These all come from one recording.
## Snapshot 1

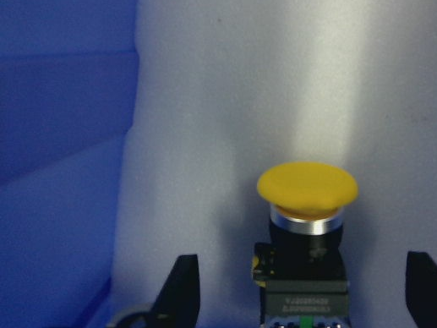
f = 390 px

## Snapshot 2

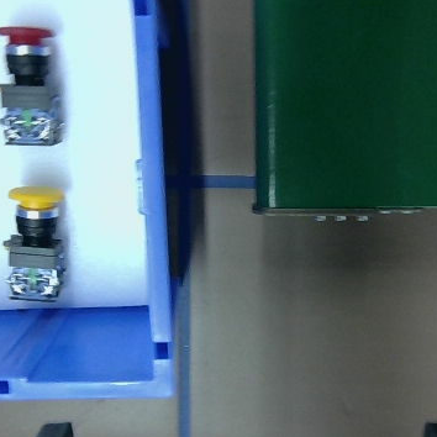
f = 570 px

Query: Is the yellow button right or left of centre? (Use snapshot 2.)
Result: left
